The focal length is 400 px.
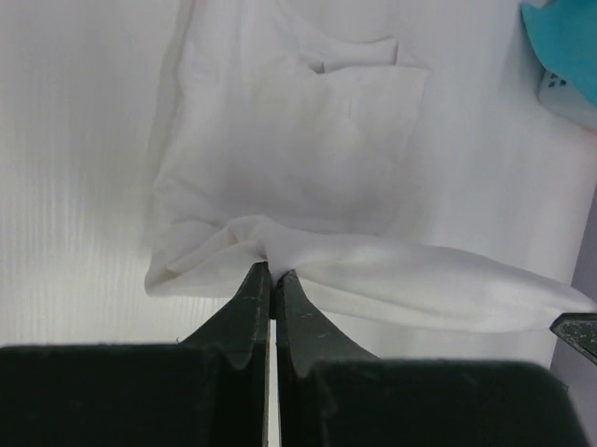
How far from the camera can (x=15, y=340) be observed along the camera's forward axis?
0.26m

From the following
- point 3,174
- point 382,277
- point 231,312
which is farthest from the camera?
point 3,174

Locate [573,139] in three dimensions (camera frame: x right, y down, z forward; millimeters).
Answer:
(378, -117, 577)

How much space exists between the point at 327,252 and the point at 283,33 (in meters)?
0.23

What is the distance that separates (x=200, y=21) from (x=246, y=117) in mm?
76

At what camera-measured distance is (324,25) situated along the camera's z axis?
0.34 meters

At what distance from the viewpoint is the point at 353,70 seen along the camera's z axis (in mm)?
361

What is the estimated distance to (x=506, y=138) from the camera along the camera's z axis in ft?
1.63

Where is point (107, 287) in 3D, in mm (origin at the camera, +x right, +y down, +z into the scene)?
(-140, 47, 286)

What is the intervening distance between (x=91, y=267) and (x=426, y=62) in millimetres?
357

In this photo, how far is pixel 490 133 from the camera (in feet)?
1.57

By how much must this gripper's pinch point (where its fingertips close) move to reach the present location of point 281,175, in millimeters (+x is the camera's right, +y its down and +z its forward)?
(-5, -60, 194)

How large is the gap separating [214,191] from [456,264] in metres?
0.19

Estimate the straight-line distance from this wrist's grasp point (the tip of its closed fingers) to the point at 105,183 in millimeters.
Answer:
180

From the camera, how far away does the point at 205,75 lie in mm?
293

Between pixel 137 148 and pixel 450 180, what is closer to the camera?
pixel 137 148

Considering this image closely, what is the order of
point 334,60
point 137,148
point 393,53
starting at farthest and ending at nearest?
point 393,53, point 334,60, point 137,148

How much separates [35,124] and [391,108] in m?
0.30

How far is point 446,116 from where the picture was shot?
1.429 feet

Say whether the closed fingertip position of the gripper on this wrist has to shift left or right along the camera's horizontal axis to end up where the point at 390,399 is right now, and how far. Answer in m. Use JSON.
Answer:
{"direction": "right", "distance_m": 0.017}

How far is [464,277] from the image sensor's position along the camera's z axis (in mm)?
203

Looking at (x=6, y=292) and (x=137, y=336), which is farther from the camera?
(x=137, y=336)

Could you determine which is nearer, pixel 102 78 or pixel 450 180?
pixel 102 78

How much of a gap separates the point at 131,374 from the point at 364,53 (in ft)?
1.24

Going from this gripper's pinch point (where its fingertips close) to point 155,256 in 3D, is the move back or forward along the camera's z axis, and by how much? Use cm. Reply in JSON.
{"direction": "forward", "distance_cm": 15.1}

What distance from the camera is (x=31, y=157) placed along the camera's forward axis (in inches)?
9.61

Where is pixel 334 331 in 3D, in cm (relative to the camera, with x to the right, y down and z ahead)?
(0.8, 2.3, 8.7)
